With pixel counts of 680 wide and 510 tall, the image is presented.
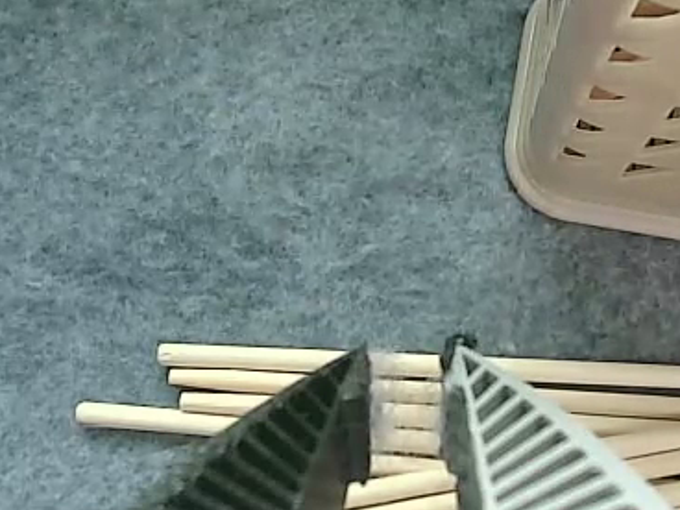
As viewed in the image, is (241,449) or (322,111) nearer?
(241,449)

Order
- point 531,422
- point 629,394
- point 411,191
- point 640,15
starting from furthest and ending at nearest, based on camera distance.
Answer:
point 411,191
point 629,394
point 640,15
point 531,422

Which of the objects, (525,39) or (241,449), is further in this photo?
(525,39)

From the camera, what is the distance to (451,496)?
0.637 feet

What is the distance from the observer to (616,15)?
13.5cm

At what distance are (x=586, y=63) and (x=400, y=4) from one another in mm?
102

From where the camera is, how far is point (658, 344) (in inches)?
8.22

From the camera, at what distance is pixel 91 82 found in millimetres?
241

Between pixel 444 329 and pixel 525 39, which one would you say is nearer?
pixel 444 329

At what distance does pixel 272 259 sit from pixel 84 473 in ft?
0.229

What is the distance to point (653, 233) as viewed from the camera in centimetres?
21.4

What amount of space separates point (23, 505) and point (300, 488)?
0.131m

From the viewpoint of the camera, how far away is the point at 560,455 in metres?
0.100

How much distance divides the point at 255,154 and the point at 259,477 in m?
0.140

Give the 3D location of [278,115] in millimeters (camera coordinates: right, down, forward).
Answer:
(-17, -39, 234)

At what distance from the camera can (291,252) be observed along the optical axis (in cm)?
22.2

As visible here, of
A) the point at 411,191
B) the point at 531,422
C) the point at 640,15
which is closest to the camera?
the point at 531,422

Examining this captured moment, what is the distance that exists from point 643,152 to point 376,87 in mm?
83

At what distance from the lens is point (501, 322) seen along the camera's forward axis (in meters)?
0.213

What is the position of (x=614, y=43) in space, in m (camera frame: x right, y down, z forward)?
(0.048, -0.037, 0.142)

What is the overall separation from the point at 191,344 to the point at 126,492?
1.52 inches

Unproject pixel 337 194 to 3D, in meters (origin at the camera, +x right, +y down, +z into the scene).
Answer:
(-0.001, -0.016, 0.226)

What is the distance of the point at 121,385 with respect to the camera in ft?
0.705
